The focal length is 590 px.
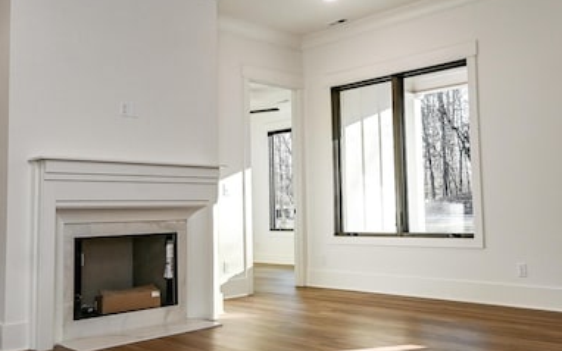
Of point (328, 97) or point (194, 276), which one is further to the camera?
point (328, 97)

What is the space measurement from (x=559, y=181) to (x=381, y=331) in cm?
193

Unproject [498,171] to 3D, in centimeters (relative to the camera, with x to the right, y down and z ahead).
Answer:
(184, -4, 499)

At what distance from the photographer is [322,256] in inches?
249

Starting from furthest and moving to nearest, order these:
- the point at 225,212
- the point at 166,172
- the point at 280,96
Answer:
the point at 280,96 → the point at 225,212 → the point at 166,172

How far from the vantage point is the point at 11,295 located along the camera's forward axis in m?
3.63

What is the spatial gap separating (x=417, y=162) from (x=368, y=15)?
1537mm

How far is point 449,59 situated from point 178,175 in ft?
8.88

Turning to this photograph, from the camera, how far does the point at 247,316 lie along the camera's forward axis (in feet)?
15.2

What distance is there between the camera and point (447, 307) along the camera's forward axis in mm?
4824

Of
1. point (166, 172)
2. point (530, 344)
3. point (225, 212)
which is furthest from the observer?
point (225, 212)

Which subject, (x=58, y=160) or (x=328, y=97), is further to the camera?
(x=328, y=97)

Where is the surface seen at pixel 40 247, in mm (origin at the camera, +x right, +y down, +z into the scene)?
(-1495, 449, 3694)

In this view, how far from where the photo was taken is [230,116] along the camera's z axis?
580cm

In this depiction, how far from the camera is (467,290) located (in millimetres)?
5114

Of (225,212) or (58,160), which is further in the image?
(225,212)

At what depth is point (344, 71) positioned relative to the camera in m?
6.23

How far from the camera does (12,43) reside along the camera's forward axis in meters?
3.76

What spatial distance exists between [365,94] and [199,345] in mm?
3437

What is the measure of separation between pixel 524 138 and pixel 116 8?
3.35 m

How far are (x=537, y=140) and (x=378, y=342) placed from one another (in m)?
2.28

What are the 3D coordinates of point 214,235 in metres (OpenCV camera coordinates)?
(-0.53, 0.48, 4.67)

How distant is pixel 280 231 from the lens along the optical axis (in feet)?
31.7
